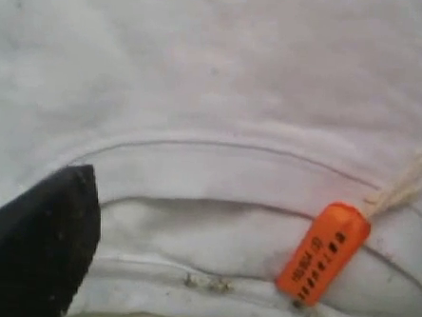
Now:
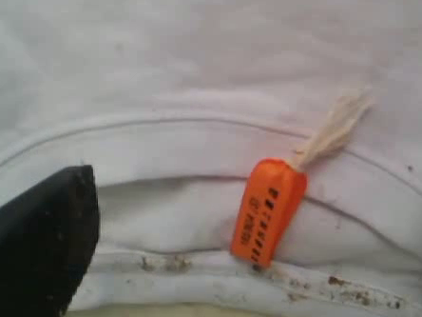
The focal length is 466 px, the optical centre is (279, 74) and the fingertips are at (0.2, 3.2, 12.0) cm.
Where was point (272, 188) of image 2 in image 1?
[339, 233]
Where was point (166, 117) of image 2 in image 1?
[245, 144]
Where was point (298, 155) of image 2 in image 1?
[369, 204]
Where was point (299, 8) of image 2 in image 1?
[393, 65]
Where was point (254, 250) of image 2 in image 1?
[303, 288]
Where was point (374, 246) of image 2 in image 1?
out of view
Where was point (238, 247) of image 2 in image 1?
[287, 281]
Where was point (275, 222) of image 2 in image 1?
[334, 266]
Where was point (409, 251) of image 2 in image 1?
out of view
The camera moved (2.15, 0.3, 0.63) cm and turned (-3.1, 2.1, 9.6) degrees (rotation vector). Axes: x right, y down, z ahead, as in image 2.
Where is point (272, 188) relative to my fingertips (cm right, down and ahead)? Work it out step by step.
In image 1: (339, 233)
Lens distortion: small
With the camera's turn undone = (339, 233) rotated by (3.1, -2.1, -9.6) degrees = (344, 194)
Parallax in x = 344 - 272 = 72 px
Pixels from centre = 344 - 279 = 65 px
Depth = (focal length × move right - pixels from centre × move ahead) / parallax = (466 × 2.15 - 65 × 0.63) / 72 = (1001.9 - 40.95) / 72 = 960.95 / 72 = 13.3 cm
Right of the camera = (x - centre x) × depth / focal length = (272 - 279) × 13.3 / 466 = -0.2 cm
Down from the camera = (y - centre y) × depth / focal length = (188 - 74) × 13.3 / 466 = 3.3 cm
From the fingertips = (right, down, depth) - fingertips = (-0.2, 3.3, 13.3) - (0.2, 3.2, 12.0) = (-0.4, 0.1, 1.3) cm
If I closed now, would that point be between the fingertips? maybe
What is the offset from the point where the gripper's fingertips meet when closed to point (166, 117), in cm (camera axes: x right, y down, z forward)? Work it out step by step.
In image 1: (245, 144)
Lens distortion: small
With the camera's turn undone = (245, 144) rotated by (3.1, -2.1, -9.6) degrees = (238, 125)
Parallax in x = 238 - 166 = 72 px
Pixels from centre = 238 - 279 = -41 px
Depth = (focal length × move right - pixels from centre × move ahead) / parallax = (466 × 2.15 - (-41) × 0.63) / 72 = (1001.9 - (-25.83)) / 72 = 1027.73 / 72 = 14.3 cm
Right of the camera = (x - centre x) × depth / focal length = (166 - 279) × 14.3 / 466 = -3.5 cm
Down from the camera = (y - centre y) × depth / focal length = (117 - 74) × 14.3 / 466 = 1.3 cm
From the fingertips = (right, down, depth) - fingertips = (-3.5, 1.3, 14.3) - (0.2, 3.2, 12.0) = (-3.7, -1.9, 2.3) cm
If I closed now, would that point be between the fingertips? no
